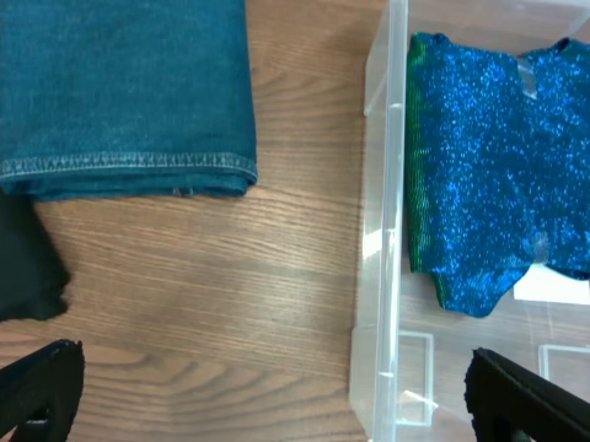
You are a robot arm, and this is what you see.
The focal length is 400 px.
To reach the blue denim cloth at <125, 118>, the sparkly blue-green cloth at <524, 198> would have to move horizontally in the image, toward the left.
The way the blue denim cloth at <125, 118> must go, vertically in the frame, to land at the sparkly blue-green cloth at <524, 198> is down.
